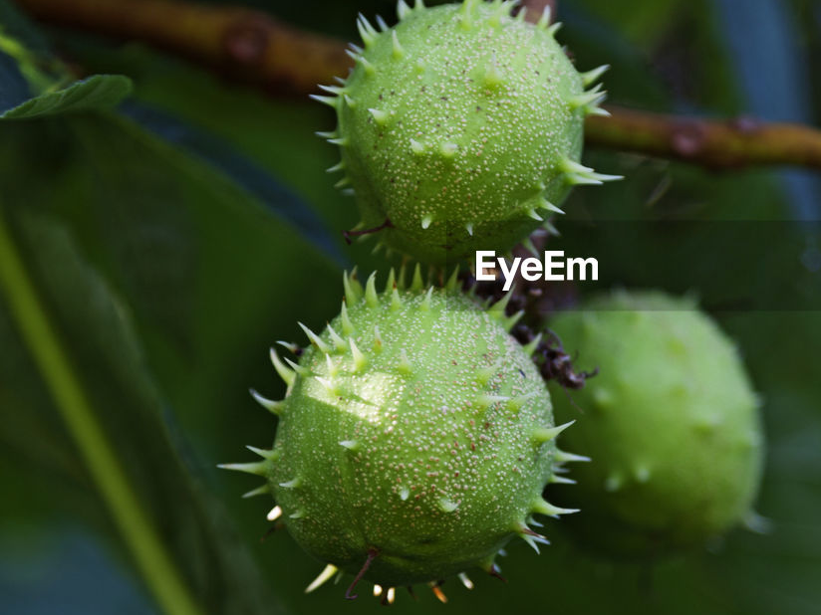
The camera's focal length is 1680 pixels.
1. Checking: how far is the green spiky seed pod at 410,438 from my camera right now?
A. 0.248 meters
B. 0.458 meters
A.
2. Which is farther out, the spot at pixel 111,13 or the spot at pixel 368,371?
A. the spot at pixel 111,13
B. the spot at pixel 368,371
A.
3. Is the spot at pixel 382,407 more distant from the camera than 0.11 meters?
A. Yes
B. No
A.
